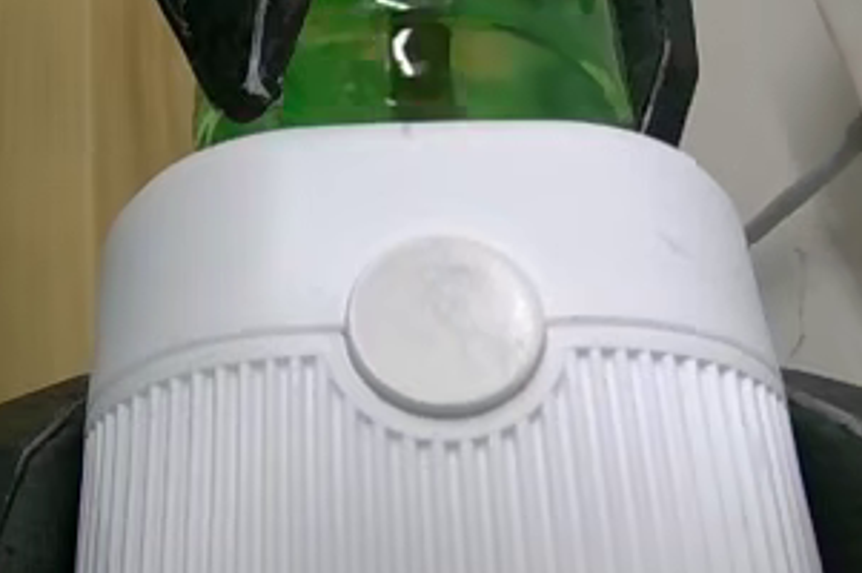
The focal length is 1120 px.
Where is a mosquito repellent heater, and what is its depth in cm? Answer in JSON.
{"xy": [448, 505], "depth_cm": 6.8}
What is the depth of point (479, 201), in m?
0.08
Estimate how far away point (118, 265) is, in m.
0.09
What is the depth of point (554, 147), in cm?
8.2
